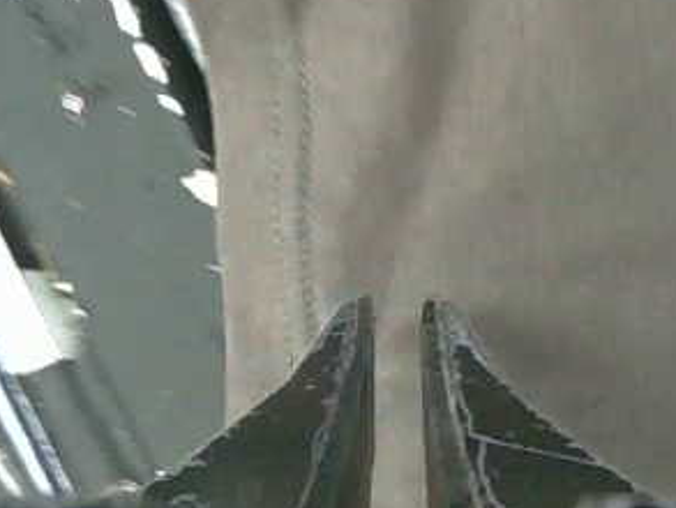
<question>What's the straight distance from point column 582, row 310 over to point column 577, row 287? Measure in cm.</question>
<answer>0.4 cm.</answer>
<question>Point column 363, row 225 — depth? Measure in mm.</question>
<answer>163 mm.</answer>
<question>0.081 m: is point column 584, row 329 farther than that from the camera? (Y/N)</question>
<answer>Y.</answer>
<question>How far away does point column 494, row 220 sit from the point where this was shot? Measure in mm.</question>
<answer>155 mm.</answer>
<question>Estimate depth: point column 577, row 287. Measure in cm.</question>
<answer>15.2 cm.</answer>
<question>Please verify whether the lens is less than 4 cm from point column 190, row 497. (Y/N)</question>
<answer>N.</answer>
